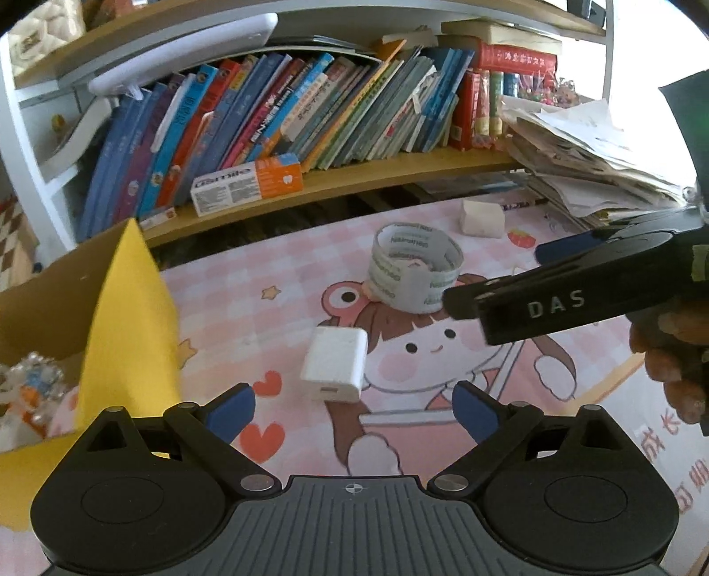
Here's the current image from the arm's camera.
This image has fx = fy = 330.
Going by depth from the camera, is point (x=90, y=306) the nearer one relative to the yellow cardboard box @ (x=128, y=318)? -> No.
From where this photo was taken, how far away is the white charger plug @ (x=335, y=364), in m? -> 0.229m.
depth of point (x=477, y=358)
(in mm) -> 254mm.
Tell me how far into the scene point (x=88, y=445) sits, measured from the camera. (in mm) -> 61mm.
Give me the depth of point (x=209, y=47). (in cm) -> 24.0cm.
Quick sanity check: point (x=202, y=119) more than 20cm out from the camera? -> Yes.
